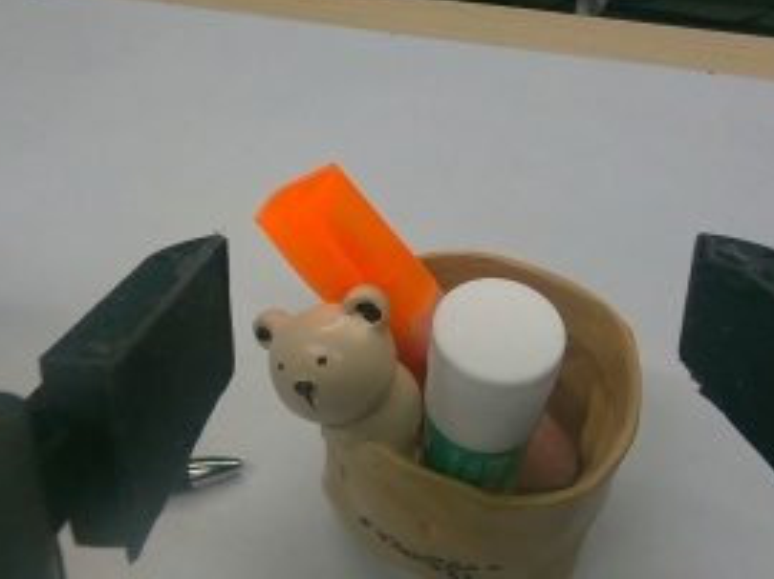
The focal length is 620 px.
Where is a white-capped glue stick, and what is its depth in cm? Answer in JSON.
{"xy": [488, 371], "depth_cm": 11.2}
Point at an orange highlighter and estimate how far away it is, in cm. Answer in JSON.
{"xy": [345, 242], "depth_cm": 13.5}
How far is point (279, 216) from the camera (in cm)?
13.5
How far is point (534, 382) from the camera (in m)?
0.113
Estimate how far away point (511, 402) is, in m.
0.115
